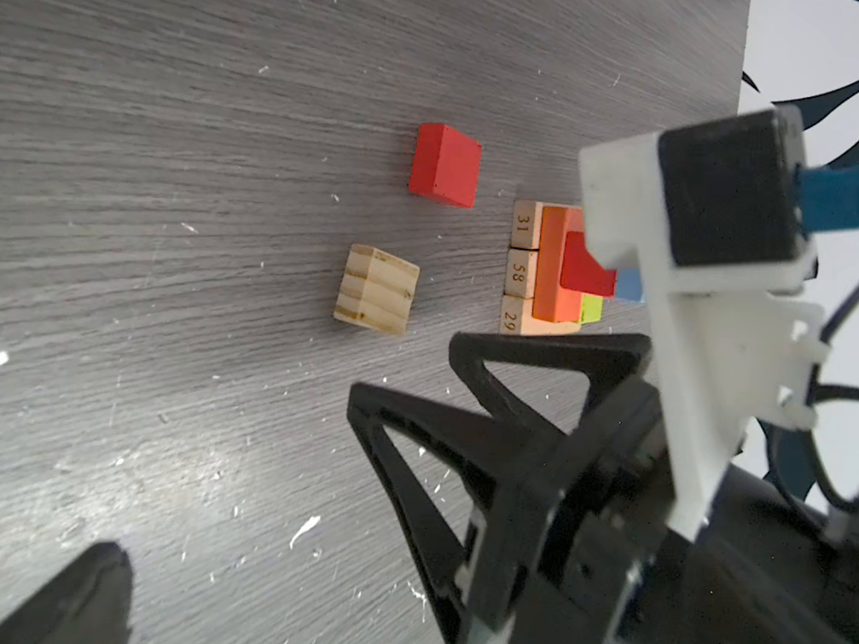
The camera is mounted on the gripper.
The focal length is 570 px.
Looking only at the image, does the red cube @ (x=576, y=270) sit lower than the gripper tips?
No.

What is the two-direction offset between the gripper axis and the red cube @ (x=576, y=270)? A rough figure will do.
The gripper should go 0.10 m right and 0.06 m down.

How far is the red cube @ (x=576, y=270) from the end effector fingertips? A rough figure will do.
0.24 m from the fingertips.

